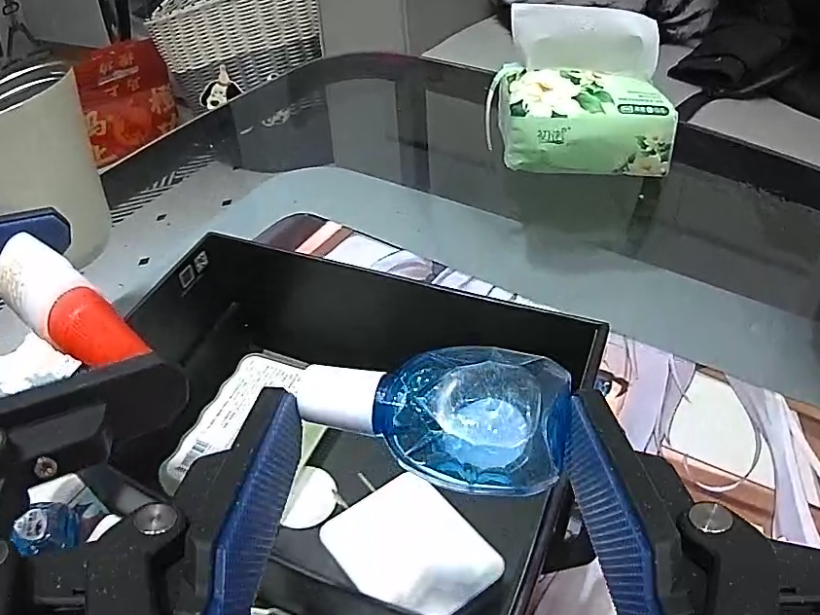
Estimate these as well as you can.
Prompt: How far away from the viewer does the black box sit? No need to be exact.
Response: About 27 centimetres.

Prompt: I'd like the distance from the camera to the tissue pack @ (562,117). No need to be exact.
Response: That's 38 centimetres.

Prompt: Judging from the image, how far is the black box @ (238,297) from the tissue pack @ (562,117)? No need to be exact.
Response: It's about 24 centimetres.

